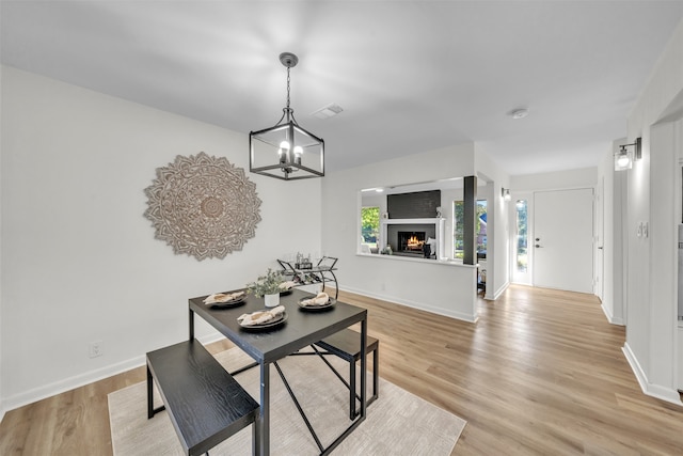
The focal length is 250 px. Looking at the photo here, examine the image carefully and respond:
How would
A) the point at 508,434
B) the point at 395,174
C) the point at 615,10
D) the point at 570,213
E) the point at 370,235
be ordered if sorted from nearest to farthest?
the point at 615,10 → the point at 508,434 → the point at 395,174 → the point at 570,213 → the point at 370,235

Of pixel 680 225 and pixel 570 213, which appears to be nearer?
pixel 680 225

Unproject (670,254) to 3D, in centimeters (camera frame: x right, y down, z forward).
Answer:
(246, 20, 188)

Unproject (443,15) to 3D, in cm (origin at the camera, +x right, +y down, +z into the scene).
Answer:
(57, -118, 139)

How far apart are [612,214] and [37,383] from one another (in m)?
6.33

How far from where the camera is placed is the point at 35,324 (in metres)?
1.92

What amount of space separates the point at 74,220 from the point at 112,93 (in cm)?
115

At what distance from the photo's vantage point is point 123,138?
2.31 meters

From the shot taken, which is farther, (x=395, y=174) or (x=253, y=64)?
(x=395, y=174)

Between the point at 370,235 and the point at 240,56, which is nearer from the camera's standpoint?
the point at 240,56

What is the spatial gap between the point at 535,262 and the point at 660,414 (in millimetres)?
4151

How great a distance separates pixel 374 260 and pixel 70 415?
388cm

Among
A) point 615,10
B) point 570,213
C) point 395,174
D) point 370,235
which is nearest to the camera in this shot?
point 615,10

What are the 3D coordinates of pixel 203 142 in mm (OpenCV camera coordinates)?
(-1545, -954, 2809)

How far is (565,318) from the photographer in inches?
142

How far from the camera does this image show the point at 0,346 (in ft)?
5.90

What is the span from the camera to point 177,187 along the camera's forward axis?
2.59 meters

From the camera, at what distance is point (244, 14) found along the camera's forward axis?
1395 mm

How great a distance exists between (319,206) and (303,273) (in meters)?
1.17

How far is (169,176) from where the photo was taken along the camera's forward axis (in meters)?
2.54

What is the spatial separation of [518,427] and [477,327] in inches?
68.9

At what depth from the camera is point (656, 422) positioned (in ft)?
5.58

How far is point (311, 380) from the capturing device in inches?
84.9
